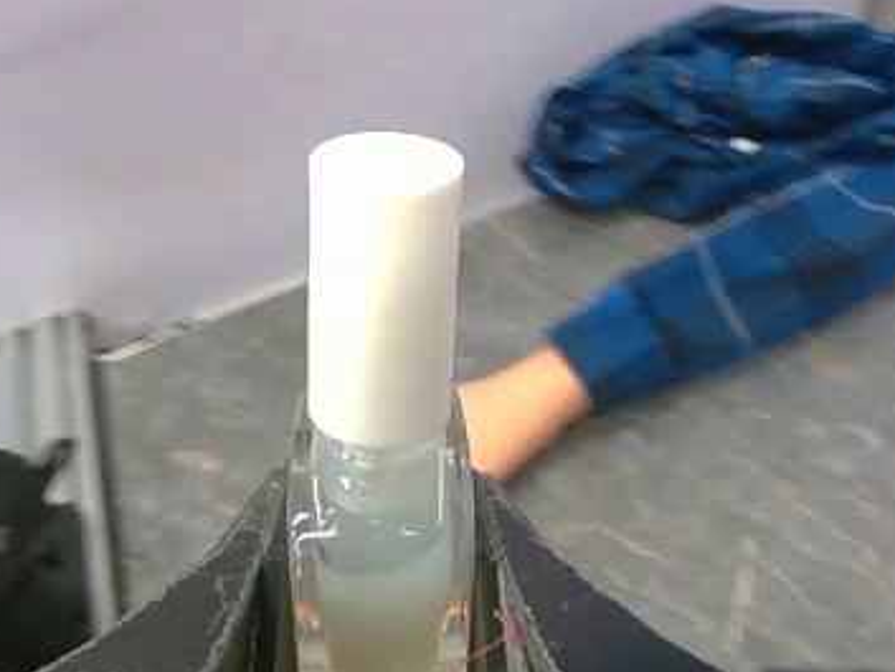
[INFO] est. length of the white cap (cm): 3
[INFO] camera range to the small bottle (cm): 11
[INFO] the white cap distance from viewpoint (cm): 10
